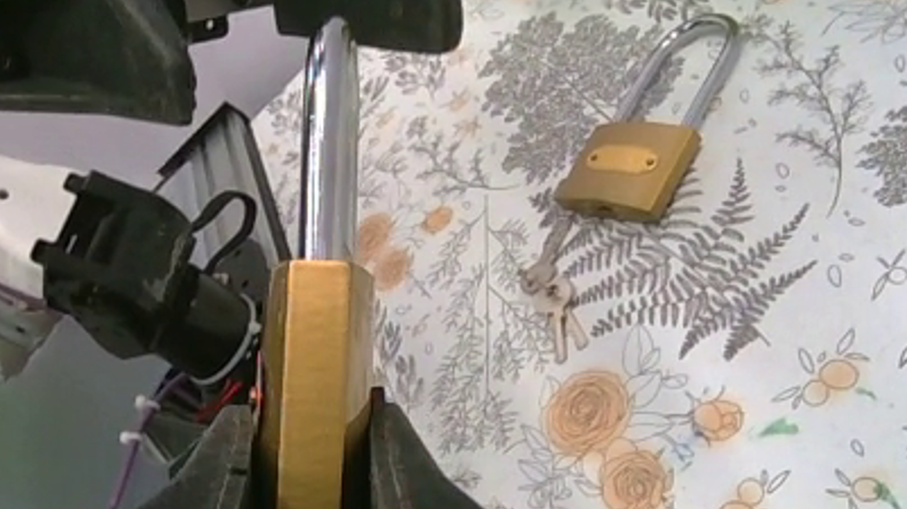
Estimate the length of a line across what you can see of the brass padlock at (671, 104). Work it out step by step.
Actual span: about 11.6 cm
Endpoints: (601, 215), (727, 17)
Span in the image = sqrt((727 - 601)^2 + (215 - 17)^2) = 235 px
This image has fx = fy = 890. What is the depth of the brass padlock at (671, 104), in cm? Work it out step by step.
Distance from the camera = focal length * actual span / span in the image = 890 * 11.6 / 235 = 43.9 cm
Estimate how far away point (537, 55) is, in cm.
52.8
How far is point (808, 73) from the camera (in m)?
0.38
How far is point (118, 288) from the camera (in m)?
0.49
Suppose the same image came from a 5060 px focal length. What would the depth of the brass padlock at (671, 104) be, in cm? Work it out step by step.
Distance from the camera = focal length * actual span / span in the image = 5060 * 11.6 / 235 = 249.8 cm
